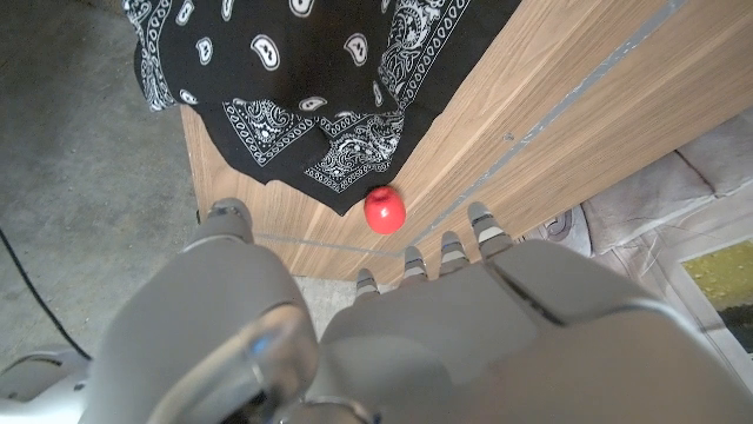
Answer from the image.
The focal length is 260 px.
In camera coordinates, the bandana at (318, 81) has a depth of 19.4 centimeters.
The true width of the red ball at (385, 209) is 7.3 centimeters.
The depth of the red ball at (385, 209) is 45.1 centimeters.
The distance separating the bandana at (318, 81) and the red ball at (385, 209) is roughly 27.6 centimeters.
